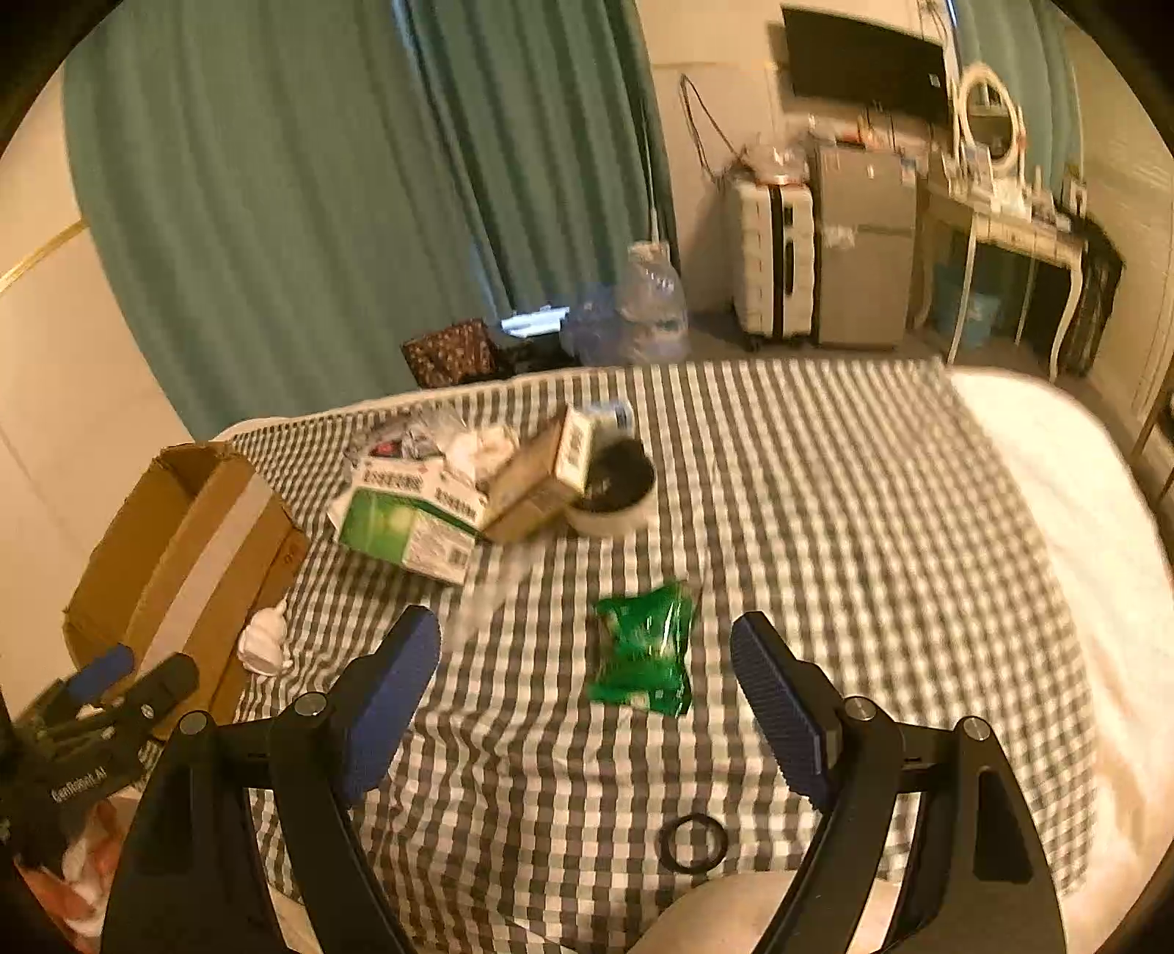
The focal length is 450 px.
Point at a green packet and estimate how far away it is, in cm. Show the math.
Location: (646, 654)
Edge pixels: (599, 645), (688, 649)
Size in the image = √((688 − 599)² + (649 − 645)²) = 89 px
Physical size ≈ 5.5 cm
Distance = focal length × physical size / size in the image = 450 × 5.5 / 89 = 27.8 cm
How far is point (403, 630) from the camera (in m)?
0.095
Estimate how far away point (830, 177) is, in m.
1.006
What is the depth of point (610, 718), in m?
0.246
